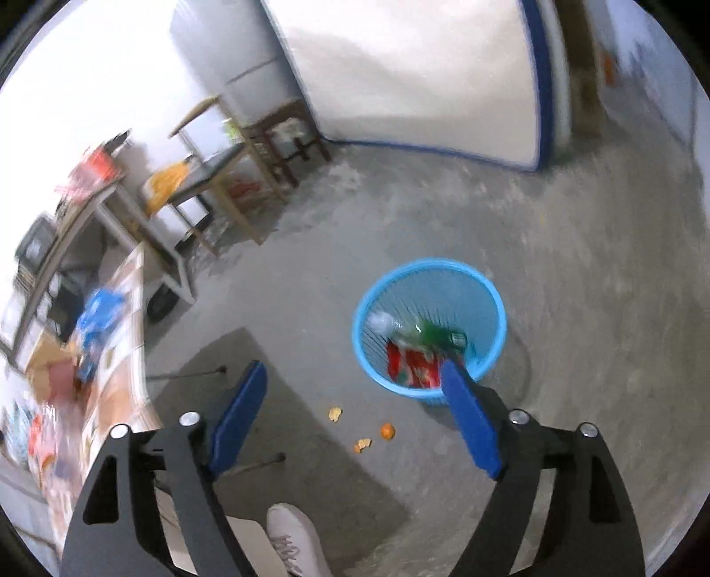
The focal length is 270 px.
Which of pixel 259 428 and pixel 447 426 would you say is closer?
pixel 447 426

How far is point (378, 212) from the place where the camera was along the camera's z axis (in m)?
1.00

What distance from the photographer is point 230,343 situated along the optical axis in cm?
89.3

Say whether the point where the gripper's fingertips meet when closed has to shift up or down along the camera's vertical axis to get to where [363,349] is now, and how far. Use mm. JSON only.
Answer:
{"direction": "down", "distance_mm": 55}

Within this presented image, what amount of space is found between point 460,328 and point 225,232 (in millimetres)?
1425

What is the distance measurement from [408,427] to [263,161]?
1.35 meters

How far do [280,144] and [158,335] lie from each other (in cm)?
118.5

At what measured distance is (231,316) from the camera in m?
0.98

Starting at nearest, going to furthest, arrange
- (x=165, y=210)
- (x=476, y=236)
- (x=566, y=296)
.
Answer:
(x=566, y=296) < (x=476, y=236) < (x=165, y=210)

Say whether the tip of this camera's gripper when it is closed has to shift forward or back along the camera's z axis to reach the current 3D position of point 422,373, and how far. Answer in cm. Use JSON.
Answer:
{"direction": "forward", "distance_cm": 39.5}

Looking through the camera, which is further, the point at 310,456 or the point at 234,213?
the point at 234,213

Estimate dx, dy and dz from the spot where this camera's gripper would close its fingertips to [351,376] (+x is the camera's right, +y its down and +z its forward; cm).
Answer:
(-0.4, 16.7, 52.2)

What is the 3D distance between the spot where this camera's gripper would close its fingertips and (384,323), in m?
0.36

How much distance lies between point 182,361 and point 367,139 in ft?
4.85

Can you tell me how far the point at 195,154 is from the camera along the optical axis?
47.40 inches

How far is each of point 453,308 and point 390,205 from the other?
0.60 meters

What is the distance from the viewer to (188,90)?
1481 millimetres

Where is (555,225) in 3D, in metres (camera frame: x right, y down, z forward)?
(0.623, -0.206, 0.649)

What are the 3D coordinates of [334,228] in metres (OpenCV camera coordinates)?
(-0.069, -0.249, 1.044)

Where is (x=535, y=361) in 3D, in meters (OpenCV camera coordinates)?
(0.395, 0.149, 0.481)

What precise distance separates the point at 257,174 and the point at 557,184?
1502mm

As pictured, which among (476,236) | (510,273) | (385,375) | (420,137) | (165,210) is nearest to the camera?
(385,375)

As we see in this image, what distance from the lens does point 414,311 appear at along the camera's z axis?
0.54 metres

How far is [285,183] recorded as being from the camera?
1511mm

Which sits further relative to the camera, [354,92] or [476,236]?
[354,92]

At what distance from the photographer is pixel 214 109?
1.72 m

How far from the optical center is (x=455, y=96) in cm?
83.0
